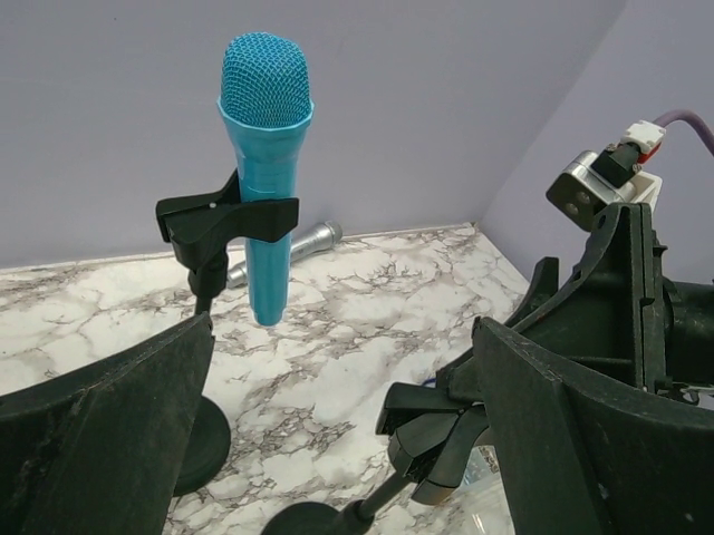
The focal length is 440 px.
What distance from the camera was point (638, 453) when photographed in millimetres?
61

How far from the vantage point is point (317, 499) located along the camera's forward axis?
0.468 metres

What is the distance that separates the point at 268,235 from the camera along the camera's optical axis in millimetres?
282

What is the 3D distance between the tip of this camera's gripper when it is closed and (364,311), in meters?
0.553

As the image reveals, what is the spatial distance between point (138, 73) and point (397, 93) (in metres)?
0.355

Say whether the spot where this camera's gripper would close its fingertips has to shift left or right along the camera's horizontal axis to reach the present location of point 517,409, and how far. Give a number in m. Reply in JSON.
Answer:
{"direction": "right", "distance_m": 0.046}

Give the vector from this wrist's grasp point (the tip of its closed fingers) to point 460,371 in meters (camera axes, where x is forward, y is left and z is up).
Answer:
(0.061, -0.055, -0.029)

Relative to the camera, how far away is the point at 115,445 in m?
0.092

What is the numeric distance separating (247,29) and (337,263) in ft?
1.275

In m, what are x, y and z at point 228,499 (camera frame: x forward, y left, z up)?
(0.437, 0.133, -0.229)

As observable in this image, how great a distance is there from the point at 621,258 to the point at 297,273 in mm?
548

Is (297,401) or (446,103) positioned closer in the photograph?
(297,401)

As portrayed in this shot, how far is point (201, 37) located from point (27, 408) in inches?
19.14

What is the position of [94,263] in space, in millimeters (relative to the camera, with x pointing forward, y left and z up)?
(580, 356, 12)

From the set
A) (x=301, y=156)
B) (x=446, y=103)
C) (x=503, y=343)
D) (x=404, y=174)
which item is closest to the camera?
(x=503, y=343)

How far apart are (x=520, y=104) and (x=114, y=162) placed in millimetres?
694

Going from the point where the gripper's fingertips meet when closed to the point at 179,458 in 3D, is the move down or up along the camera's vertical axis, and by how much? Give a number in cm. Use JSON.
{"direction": "down", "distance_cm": 3.5}

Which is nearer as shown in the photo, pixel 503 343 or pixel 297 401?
pixel 503 343

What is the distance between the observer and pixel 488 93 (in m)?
0.750

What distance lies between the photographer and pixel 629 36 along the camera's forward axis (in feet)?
2.507

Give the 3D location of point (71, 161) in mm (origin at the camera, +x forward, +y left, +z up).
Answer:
(484, 322, 125)

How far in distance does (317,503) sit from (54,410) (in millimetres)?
442

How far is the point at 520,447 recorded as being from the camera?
0.107m

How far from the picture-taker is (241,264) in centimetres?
63.5

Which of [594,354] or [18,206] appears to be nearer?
[594,354]

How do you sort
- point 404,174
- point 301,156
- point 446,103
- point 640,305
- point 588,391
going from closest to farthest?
1. point 588,391
2. point 640,305
3. point 301,156
4. point 446,103
5. point 404,174

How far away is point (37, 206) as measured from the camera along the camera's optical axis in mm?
501
